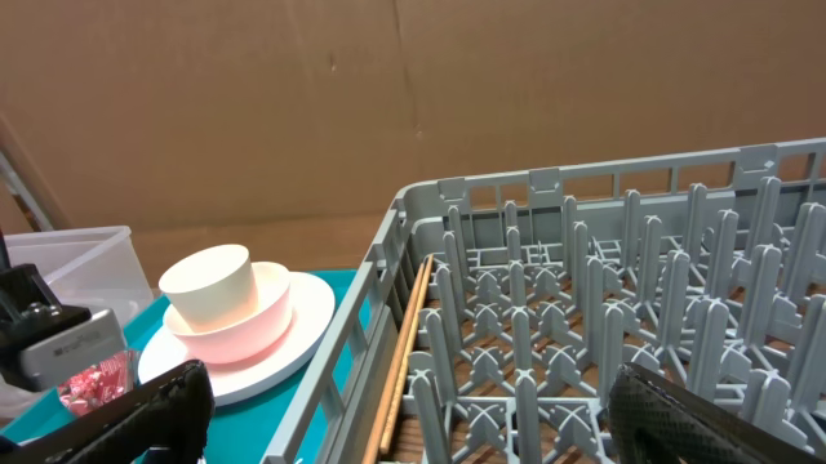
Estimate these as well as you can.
If you scatter-plot the objects' pixel coordinates on matplotlib's default y-up axes without inverting them, which of the red wrapper or the cup is plotted higher? Answer in JSON. Answer: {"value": "the red wrapper"}
Would you agree or disagree that, from the camera's view, the cup is not on the gripper's left? Answer in JSON. Answer: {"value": "disagree"}
